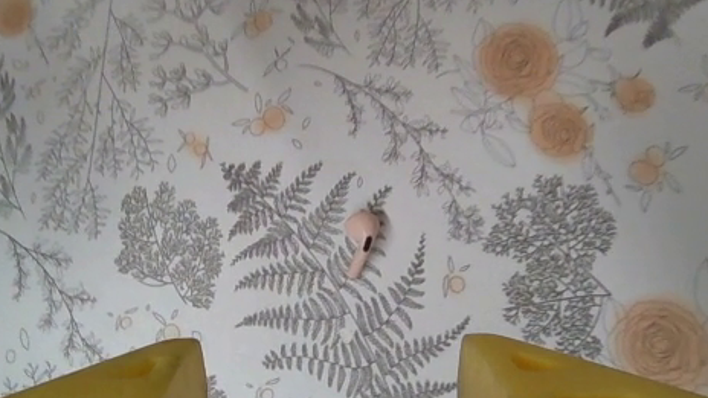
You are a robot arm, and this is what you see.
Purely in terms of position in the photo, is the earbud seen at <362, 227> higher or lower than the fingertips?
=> In the photo, the earbud seen at <362, 227> appears higher than the fingertips.
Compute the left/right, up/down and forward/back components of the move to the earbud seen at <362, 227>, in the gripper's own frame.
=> The gripper should go 1.8 cm right, 8.9 cm down and 17.1 cm forward.
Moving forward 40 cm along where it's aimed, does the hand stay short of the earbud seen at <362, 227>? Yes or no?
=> no
